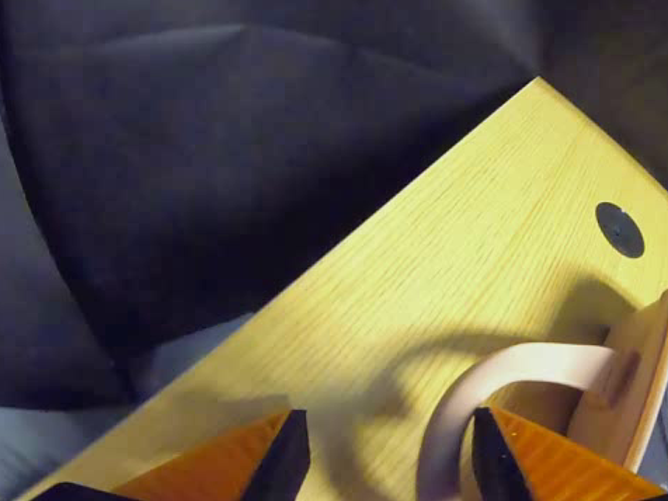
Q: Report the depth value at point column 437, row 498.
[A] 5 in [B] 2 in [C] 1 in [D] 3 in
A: A
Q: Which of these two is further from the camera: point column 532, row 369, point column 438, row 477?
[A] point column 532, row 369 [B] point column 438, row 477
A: A
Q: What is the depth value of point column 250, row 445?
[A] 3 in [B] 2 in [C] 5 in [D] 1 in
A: C
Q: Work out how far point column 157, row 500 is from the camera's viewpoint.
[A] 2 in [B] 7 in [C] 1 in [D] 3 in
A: D
